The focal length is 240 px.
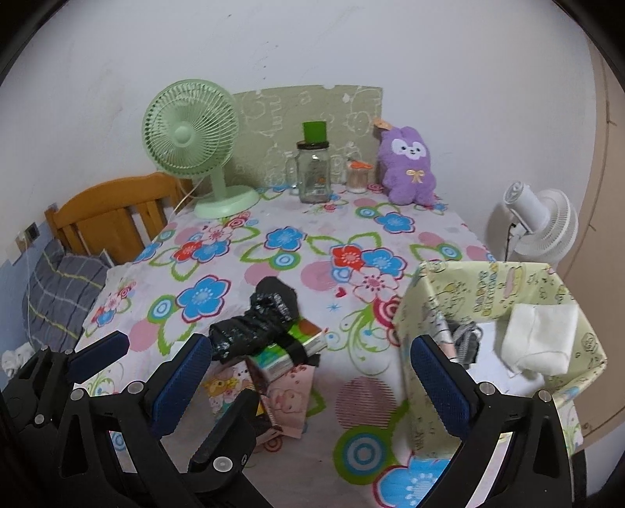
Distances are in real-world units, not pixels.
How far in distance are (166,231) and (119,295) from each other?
210 millimetres

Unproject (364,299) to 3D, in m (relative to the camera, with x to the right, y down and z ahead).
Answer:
(0.068, 0.040, 0.300)

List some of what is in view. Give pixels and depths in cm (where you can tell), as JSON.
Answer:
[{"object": "counter", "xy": [242, 273], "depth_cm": 35.4}, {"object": "folded white cloth", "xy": [538, 340]}, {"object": "yellow fabric bin", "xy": [484, 281], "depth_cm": 19.5}]

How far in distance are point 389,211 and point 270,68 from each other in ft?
1.558

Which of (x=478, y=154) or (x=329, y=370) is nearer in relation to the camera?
(x=329, y=370)

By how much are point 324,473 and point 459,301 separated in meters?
0.206

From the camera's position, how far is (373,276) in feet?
1.093

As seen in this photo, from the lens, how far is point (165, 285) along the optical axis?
34.0 cm

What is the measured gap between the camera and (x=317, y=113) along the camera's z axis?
0.530 m

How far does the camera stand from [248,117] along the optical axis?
1.751ft

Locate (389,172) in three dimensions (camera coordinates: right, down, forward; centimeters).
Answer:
(18.6, -22.7, 51.8)

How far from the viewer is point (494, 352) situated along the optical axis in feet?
0.661

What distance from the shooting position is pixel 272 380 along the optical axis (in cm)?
20.3

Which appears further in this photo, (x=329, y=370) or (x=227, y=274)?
(x=227, y=274)

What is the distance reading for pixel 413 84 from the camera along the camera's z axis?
1.490ft

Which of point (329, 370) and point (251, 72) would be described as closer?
point (329, 370)

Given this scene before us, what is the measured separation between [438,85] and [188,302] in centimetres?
76.3

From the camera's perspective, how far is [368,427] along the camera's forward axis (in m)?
0.175
